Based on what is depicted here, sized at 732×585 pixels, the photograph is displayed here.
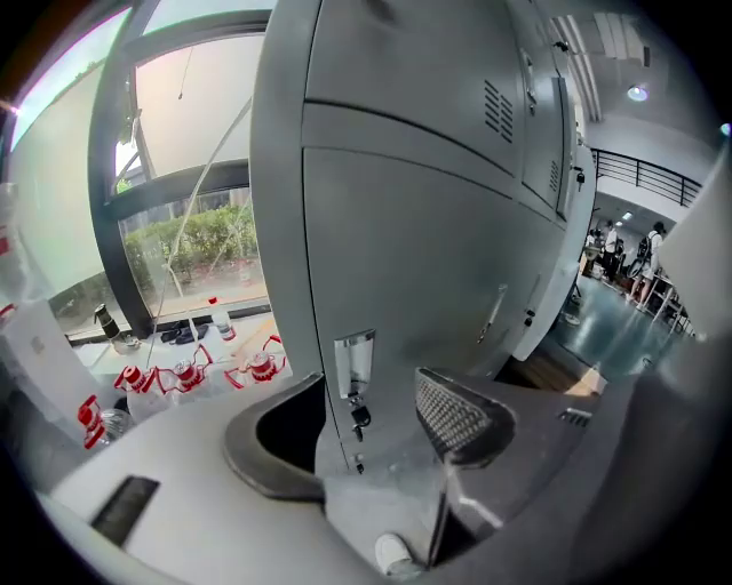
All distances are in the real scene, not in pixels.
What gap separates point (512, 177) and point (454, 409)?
10.24 inches

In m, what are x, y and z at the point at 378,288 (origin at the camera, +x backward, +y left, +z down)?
(-0.139, -0.008, 0.000)

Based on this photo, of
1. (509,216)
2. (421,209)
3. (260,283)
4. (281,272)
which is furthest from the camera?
(260,283)

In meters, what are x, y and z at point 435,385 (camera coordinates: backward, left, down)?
(-0.082, -0.036, 0.053)

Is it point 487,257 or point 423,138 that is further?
point 487,257

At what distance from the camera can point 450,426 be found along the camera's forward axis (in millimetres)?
69

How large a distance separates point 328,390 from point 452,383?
14.1 centimetres

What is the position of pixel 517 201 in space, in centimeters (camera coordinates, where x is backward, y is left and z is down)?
(-18.1, -21.0, -12.3)

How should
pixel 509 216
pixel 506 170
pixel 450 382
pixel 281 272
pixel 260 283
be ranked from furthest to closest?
pixel 260 283 → pixel 509 216 → pixel 506 170 → pixel 281 272 → pixel 450 382

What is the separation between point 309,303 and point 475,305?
0.772 ft

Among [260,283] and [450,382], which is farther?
[260,283]

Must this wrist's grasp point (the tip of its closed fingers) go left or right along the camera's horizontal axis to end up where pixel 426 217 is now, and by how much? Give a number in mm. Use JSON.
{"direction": "right", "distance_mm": 38}

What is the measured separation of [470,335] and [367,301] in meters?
0.243

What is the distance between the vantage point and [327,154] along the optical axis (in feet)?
0.264

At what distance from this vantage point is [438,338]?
0.223m

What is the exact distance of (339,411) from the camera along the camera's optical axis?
0.653 feet

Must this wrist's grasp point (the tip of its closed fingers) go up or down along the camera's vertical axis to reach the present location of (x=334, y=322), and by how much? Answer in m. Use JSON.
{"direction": "up", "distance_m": 0.026}

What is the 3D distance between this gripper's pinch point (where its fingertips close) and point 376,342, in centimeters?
5.7

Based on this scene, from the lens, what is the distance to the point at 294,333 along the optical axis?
0.122 m

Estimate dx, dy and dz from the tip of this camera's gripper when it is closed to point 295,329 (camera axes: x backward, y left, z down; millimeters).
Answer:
(-11, 62, -23)

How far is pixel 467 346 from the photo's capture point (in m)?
0.297

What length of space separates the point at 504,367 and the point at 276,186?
3.863ft

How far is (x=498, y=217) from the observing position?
174 millimetres

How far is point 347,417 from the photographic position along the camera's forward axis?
0.708 feet

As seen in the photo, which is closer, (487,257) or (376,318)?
(376,318)

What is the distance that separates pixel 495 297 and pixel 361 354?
0.854ft

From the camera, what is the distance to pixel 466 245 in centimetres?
16.6
